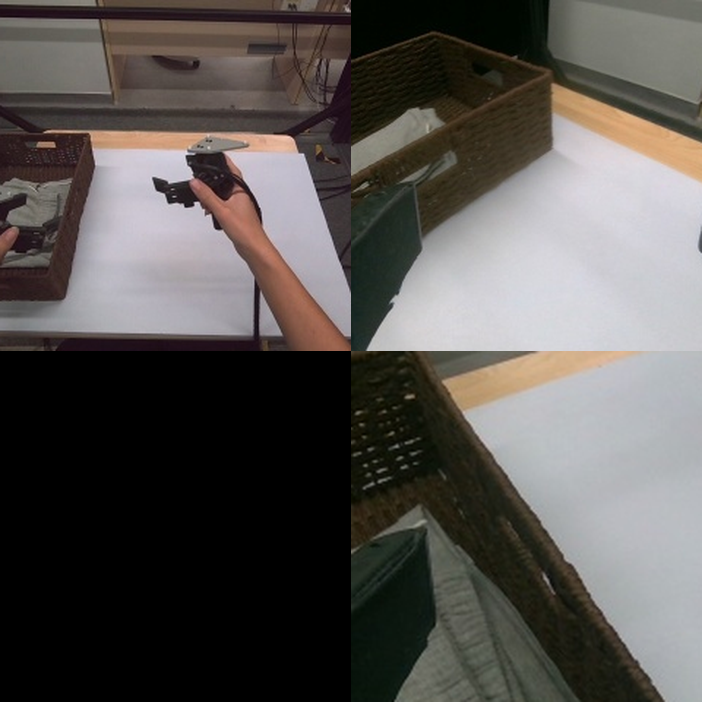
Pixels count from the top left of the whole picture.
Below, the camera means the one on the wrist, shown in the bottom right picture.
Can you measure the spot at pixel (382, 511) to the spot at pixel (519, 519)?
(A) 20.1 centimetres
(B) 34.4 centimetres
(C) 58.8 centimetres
(A) 20.1 centimetres
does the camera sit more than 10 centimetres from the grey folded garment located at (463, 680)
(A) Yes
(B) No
(A) Yes
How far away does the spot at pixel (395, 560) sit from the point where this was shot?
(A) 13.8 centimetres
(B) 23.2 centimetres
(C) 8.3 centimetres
(C) 8.3 centimetres
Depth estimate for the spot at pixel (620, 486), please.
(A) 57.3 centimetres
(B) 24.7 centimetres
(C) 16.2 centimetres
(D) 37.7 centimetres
(D) 37.7 centimetres
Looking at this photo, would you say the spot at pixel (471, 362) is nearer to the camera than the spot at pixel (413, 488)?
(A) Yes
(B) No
(B) No
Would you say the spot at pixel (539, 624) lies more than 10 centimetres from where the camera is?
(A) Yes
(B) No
(A) Yes
